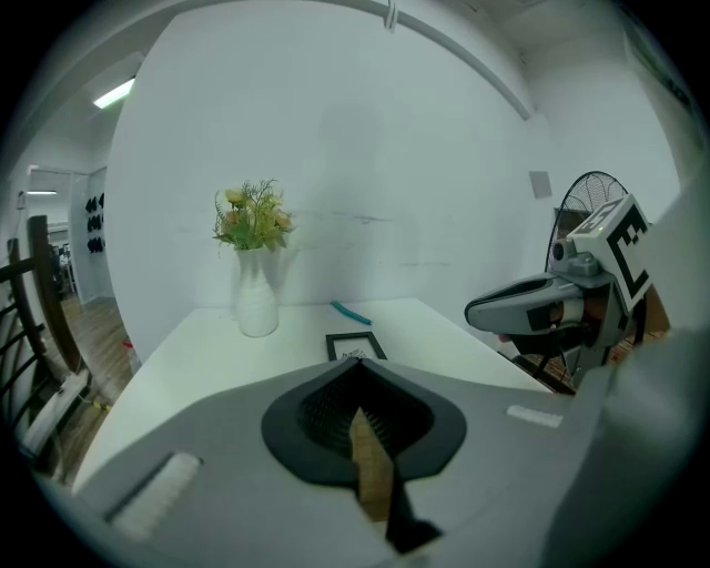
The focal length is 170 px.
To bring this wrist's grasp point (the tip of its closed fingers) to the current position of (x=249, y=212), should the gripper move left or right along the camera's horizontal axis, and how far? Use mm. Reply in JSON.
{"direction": "left", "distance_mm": 209}

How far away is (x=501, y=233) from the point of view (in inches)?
29.07

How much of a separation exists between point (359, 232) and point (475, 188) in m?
0.59

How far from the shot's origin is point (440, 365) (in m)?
0.31

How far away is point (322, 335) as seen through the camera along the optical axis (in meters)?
0.38

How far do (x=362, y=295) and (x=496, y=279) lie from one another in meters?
0.84

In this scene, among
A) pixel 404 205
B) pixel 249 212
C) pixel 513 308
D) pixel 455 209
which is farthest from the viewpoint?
pixel 455 209

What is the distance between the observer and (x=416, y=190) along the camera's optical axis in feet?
1.72

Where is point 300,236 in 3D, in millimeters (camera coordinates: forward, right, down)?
(457, -164, -131)

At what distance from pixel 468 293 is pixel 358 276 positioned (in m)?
0.60

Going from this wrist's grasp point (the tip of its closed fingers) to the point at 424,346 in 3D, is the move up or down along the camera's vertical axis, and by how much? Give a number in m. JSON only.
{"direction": "down", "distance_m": 0.098}

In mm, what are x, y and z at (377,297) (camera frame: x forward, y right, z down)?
(591, 72, 55)

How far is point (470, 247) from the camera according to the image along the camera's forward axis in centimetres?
68.0

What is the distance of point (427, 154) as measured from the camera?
49.6 cm

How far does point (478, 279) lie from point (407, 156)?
672mm

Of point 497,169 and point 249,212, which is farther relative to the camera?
point 497,169

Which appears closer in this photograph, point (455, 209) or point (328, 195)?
point (328, 195)

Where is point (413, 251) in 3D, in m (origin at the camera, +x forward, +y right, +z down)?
(0.588, 0.203, -0.114)

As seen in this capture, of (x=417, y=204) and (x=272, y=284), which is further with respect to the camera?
(x=417, y=204)

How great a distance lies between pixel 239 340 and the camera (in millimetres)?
319

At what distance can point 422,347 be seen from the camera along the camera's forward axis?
0.36 meters

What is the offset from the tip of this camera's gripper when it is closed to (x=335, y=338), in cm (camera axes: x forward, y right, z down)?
(24.6, -5.6, 7.1)

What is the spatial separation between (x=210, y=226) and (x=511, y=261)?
1.47 metres

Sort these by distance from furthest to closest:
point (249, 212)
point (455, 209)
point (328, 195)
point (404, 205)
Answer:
point (455, 209) > point (404, 205) > point (328, 195) > point (249, 212)

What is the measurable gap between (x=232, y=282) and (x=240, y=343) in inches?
8.18

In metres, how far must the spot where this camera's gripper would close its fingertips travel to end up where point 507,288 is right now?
0.15

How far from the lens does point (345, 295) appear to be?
0.55m
